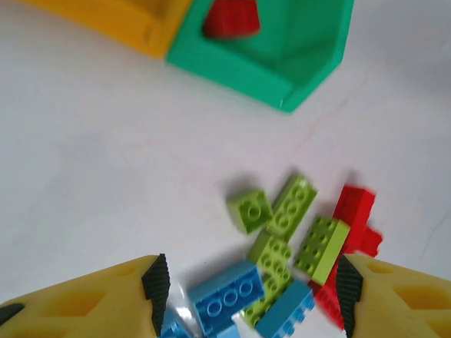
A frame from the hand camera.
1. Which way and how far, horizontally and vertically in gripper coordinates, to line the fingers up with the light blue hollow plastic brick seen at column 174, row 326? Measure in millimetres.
left: 59 millimetres; down: 153 millimetres
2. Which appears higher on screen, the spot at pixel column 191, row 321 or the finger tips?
the finger tips
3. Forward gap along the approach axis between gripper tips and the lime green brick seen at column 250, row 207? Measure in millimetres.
about 153 millimetres
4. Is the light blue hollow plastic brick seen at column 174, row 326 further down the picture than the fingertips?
yes
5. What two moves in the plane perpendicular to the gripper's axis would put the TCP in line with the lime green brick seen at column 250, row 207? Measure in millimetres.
right: 1 millimetre; down: 84 millimetres
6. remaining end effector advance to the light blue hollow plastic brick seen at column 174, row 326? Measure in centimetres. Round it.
about 9 centimetres
